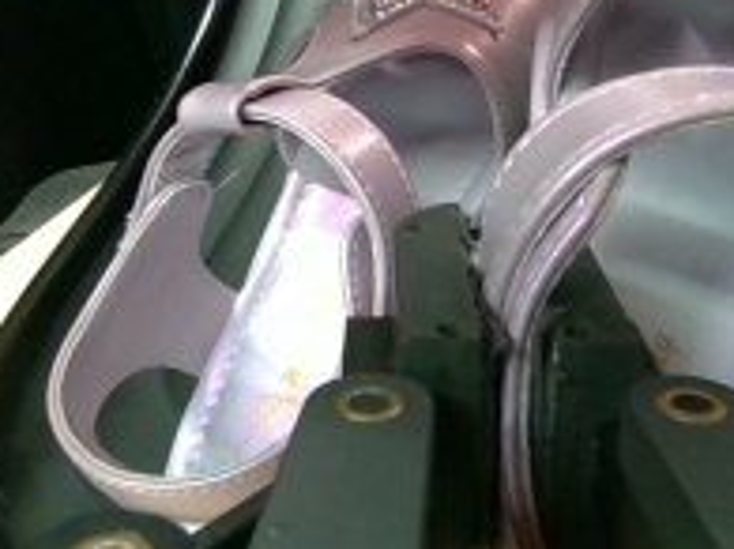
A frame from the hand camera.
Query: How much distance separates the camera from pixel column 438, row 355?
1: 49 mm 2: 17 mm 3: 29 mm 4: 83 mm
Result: 4
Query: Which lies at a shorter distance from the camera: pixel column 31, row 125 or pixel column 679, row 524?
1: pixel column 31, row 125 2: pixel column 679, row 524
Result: 2
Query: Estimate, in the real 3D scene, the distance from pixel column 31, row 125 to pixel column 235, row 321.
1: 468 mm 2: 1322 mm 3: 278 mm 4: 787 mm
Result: 2
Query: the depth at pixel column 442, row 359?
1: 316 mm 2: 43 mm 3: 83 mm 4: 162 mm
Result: 3
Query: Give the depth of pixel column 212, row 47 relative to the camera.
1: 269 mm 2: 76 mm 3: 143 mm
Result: 1
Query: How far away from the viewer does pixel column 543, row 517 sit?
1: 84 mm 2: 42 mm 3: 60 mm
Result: 1
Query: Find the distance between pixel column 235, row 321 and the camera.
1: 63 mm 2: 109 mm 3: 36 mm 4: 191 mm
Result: 4
